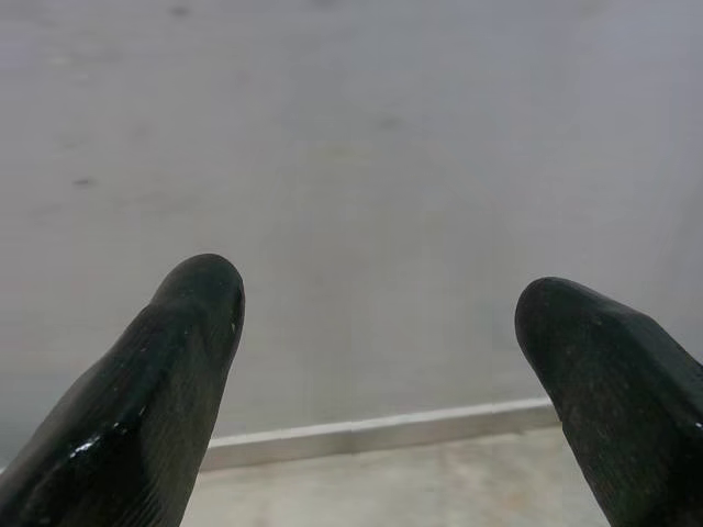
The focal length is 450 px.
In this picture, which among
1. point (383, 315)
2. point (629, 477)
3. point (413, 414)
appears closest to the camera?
point (629, 477)

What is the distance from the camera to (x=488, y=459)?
0.893 metres

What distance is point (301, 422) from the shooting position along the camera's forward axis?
871mm

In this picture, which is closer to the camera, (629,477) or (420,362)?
(629,477)

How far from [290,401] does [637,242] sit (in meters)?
0.674

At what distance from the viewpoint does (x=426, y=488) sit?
33.69 inches

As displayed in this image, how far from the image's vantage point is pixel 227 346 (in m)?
0.090

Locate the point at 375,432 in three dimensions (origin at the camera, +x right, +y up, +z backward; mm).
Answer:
(46, -337, -894)

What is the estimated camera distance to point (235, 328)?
0.096 m

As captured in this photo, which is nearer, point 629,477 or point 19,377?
point 629,477

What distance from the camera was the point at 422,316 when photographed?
76.7 cm

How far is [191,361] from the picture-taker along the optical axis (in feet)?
0.229

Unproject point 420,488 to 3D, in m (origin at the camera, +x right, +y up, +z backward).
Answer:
(0.131, -0.432, -0.857)

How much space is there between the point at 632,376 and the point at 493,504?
2.946 ft

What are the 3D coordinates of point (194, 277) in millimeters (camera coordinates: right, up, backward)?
(-31, -3, -89)

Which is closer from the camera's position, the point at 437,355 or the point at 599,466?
the point at 599,466

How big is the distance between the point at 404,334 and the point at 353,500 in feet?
1.134

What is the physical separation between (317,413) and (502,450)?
38.6cm

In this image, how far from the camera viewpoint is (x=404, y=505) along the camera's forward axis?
2.730 feet

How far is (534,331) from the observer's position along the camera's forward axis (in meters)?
0.097

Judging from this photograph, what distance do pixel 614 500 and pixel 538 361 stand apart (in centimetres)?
3.0

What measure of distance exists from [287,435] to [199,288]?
86.7cm

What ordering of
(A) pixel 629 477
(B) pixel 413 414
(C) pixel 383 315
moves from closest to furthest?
(A) pixel 629 477, (C) pixel 383 315, (B) pixel 413 414
